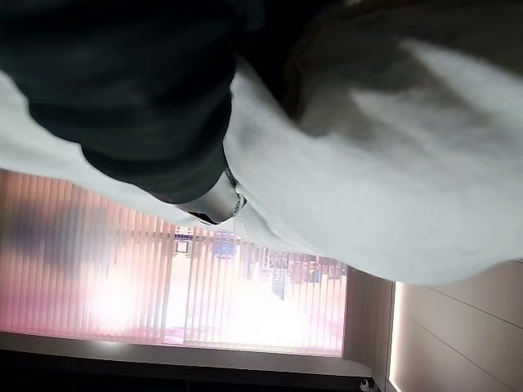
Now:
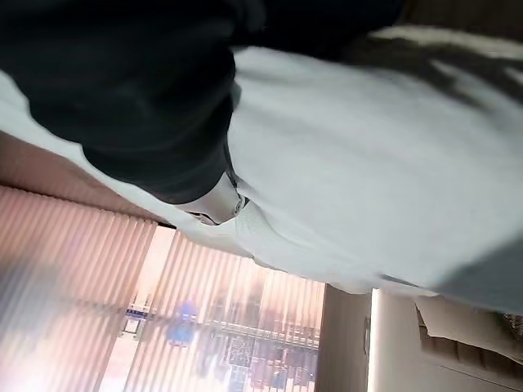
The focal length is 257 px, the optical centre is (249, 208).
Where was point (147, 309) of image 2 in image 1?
[191, 233]
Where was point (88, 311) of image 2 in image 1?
[142, 239]
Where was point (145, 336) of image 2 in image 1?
[195, 253]
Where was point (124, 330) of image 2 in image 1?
[177, 250]
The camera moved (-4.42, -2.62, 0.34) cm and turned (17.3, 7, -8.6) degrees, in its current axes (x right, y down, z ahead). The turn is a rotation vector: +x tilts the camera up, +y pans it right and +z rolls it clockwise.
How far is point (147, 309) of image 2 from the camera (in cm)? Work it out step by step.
Same point in image 1: (191, 233)
Lens distortion: small
Corrected for the turn = (191, 233) rotated by (-17.3, -7, 8.6) degrees = (141, 306)
Shift in x = 141 − 147 = -6 px, too small to triangulate
Estimated depth ≈ 169.3 cm
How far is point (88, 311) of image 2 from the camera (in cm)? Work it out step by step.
Same point in image 1: (142, 239)
Lens distortion: small
Corrected for the turn = (142, 239) rotated by (-17.3, -7, 8.6) degrees = (82, 306)
Shift in x = 82 − 88 = -6 px, too small to triangulate
Estimated depth ≈ 163.4 cm
